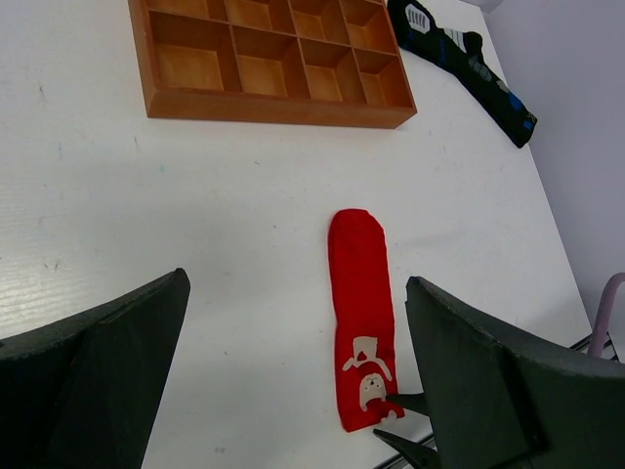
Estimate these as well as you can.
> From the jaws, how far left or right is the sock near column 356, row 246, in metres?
0.059 right
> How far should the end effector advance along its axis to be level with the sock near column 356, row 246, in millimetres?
206
